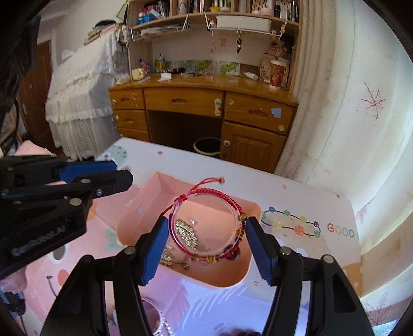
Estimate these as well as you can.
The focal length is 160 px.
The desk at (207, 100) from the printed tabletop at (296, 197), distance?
636 mm
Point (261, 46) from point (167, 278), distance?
1303 mm
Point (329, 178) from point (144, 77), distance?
1175 mm
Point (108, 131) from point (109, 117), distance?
117 mm
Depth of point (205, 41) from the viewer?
886 mm
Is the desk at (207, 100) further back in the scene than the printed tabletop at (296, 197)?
yep
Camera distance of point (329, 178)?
286 mm
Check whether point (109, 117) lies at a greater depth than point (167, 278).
yep
